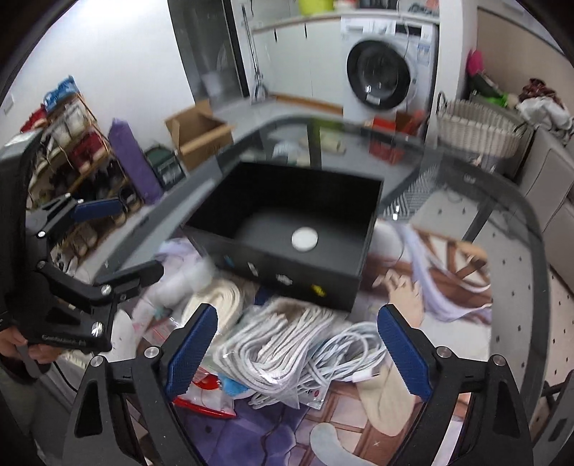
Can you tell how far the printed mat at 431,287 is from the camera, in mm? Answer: 209 millimeters.
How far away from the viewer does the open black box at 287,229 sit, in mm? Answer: 271 millimeters.
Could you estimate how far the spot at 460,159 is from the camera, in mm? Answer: 343 millimeters.
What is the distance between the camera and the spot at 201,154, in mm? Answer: 1065 millimeters.
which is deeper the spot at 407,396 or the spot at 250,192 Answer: The spot at 250,192.
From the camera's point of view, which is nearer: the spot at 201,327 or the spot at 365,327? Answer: The spot at 201,327.
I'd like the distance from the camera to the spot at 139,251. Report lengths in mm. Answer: 328 millimeters.
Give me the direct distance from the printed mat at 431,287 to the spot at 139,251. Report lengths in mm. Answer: 454 millimeters.
